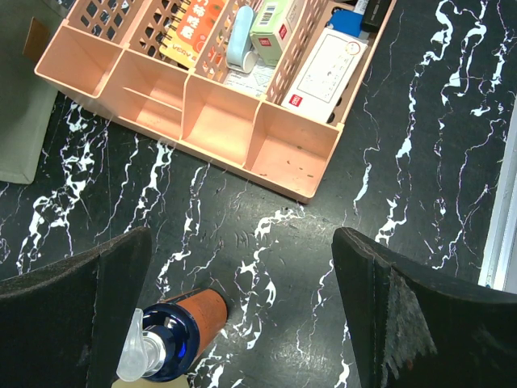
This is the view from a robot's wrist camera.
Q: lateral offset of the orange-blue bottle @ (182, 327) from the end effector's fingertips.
4.8cm to the left
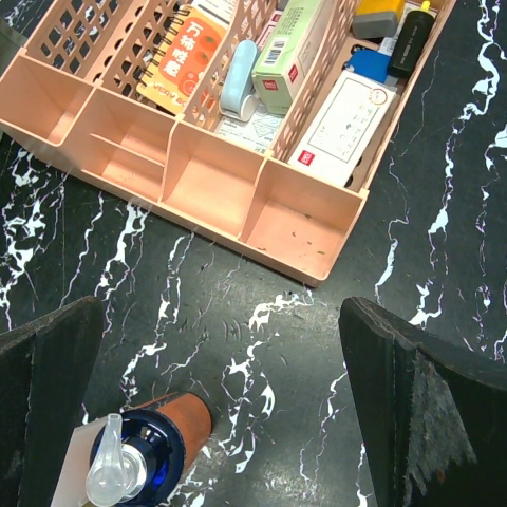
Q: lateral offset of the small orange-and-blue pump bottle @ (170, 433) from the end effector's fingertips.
3.5cm to the left
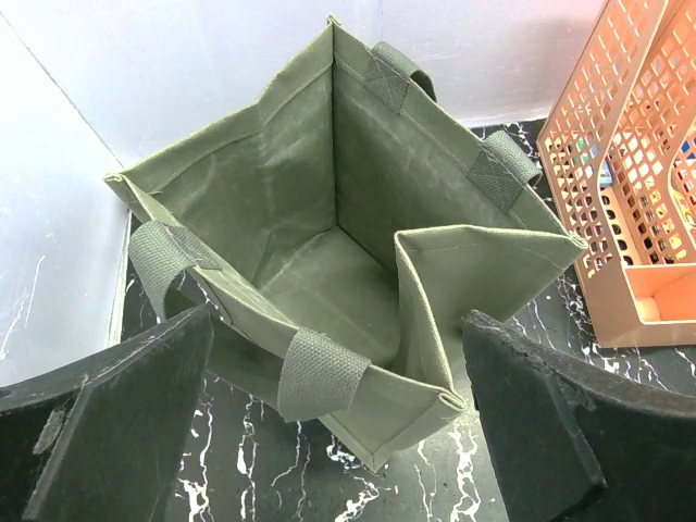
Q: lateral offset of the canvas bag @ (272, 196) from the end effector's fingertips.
6.5cm to the left
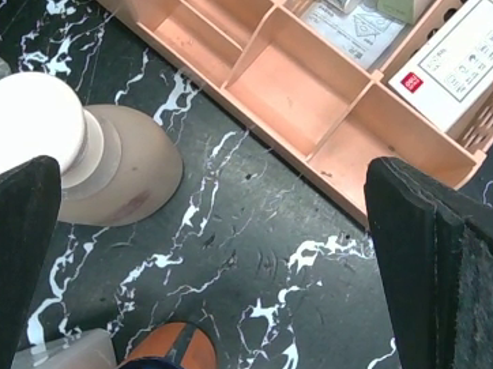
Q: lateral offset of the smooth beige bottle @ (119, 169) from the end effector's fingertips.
5.4cm to the left
